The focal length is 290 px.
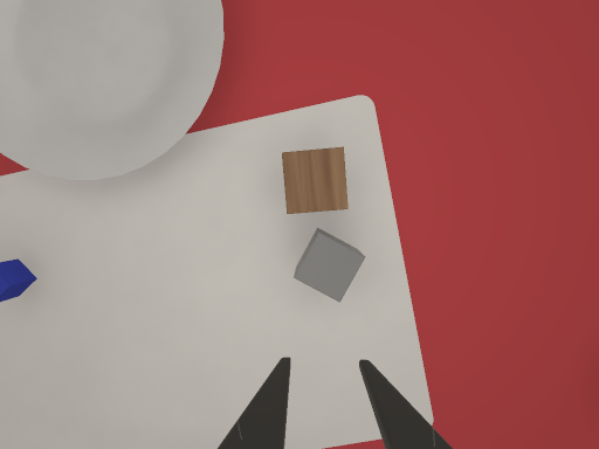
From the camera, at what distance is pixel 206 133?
8.58 inches

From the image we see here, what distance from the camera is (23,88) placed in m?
0.215

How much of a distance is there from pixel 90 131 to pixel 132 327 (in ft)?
0.502

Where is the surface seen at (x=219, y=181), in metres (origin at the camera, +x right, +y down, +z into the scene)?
(-0.061, -0.032, 0.220)

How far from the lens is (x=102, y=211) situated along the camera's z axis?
0.225 m

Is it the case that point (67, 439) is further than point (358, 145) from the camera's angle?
Yes

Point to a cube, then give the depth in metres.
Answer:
(315, 180), 0.179 metres

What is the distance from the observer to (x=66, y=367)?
0.235 metres

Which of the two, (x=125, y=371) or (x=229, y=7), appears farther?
(x=125, y=371)

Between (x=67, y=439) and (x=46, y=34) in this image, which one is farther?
(x=67, y=439)

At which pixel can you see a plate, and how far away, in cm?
(103, 81), 21.4 cm

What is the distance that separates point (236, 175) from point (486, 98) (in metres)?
0.189

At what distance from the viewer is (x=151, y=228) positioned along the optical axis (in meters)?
0.225

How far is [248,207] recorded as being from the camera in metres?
0.221

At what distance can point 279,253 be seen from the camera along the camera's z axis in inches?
8.74

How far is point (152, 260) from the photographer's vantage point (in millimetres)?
226

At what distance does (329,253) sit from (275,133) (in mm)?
98

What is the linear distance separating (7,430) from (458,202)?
0.406 metres

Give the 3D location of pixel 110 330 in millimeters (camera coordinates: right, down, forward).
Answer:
(-150, 84, 232)

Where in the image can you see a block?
(329, 264)
